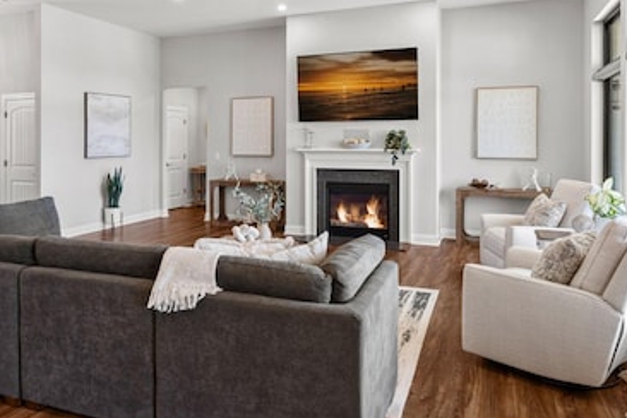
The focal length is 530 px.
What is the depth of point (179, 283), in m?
2.227
